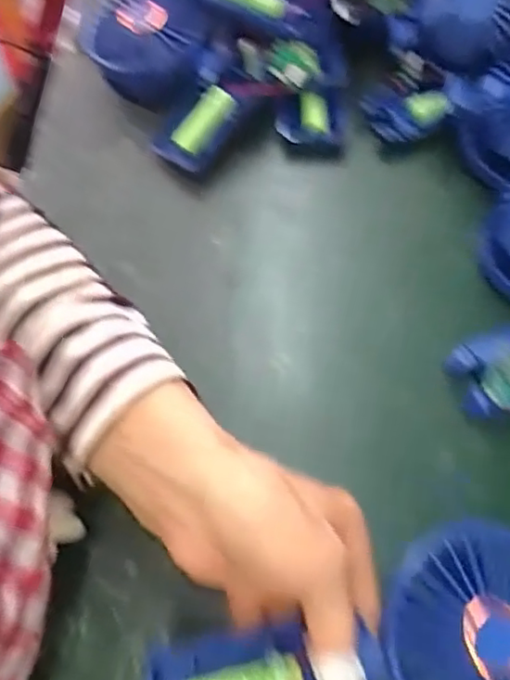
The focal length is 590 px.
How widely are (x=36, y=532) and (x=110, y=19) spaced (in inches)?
13.59

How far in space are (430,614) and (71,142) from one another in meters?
0.372

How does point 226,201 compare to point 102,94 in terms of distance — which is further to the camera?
point 102,94

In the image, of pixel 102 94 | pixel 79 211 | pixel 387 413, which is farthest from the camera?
pixel 102 94

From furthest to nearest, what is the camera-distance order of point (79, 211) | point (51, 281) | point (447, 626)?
point (79, 211), point (51, 281), point (447, 626)

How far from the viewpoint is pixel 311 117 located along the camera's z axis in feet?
1.332

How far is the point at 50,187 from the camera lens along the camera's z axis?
1.327 feet

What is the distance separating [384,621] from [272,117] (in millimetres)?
316

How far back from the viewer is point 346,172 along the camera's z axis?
406mm

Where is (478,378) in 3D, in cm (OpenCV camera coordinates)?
(12.3, 2.1, 31.5)

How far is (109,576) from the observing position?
305 millimetres

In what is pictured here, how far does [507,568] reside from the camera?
249mm

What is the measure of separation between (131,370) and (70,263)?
0.077 metres

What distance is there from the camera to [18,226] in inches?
12.21

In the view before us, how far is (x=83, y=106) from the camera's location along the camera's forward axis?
44.5 cm

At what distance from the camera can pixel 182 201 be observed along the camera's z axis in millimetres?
397

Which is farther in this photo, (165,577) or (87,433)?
(165,577)

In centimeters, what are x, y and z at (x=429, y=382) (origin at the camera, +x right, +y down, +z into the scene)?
(10.4, 2.5, 34.2)

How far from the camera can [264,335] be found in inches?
14.37

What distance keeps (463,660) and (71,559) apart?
0.192 m

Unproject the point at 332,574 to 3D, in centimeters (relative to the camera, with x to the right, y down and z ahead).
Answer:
(3.1, 9.3, 23.5)

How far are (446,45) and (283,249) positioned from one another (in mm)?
184

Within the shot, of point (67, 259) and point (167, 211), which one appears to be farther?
point (167, 211)
